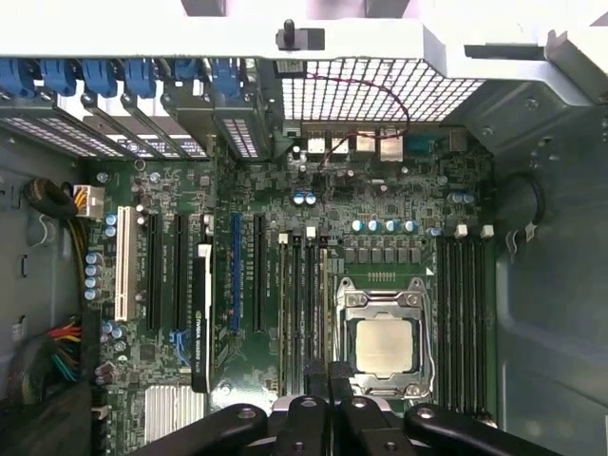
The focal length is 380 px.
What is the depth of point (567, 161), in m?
0.219
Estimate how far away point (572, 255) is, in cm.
21.9
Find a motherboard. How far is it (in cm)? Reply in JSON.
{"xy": [264, 270], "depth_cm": 29.0}
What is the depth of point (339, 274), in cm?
29.7
